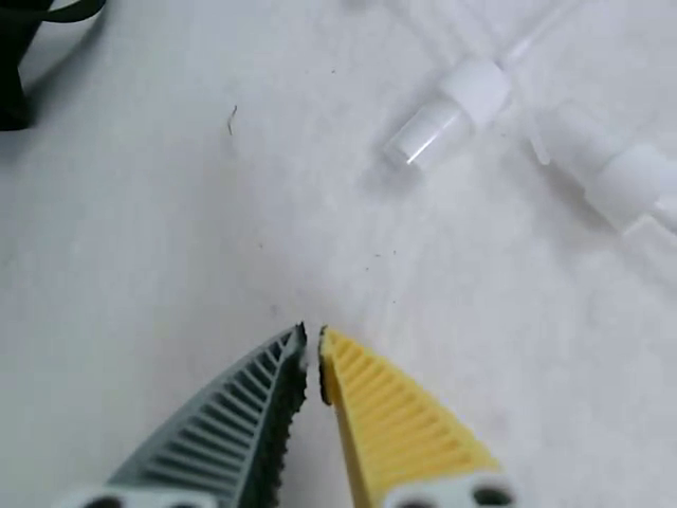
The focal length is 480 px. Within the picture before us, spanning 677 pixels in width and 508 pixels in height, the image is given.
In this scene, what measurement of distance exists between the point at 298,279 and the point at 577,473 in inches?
4.15

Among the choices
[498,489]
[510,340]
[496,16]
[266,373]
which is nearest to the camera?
[498,489]

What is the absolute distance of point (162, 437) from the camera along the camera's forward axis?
0.091 meters

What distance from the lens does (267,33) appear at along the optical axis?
0.212m

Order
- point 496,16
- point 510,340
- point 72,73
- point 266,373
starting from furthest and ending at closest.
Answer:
1. point 72,73
2. point 496,16
3. point 510,340
4. point 266,373

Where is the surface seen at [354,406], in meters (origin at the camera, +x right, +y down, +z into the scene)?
(0.004, 0.032, 0.102)

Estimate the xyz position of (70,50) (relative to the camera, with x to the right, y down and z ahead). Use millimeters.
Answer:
(-134, -103, 239)

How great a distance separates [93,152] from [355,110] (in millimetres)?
121

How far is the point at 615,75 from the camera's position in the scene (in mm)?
169

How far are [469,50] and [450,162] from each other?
0.158ft

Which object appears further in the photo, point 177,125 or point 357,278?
point 177,125

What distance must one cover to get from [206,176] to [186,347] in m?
0.070

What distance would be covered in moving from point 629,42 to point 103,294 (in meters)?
0.221

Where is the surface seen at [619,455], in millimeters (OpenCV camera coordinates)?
(80, 57, 136)

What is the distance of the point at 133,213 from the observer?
20.2cm

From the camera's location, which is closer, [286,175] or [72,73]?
[286,175]

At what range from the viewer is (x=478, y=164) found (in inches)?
6.74

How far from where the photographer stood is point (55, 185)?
0.217 meters

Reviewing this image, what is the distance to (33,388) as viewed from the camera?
189 mm

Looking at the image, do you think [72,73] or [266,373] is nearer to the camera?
[266,373]

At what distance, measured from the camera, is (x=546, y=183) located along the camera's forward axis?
16.3cm

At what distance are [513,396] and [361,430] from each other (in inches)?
2.83

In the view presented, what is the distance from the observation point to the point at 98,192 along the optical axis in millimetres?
209
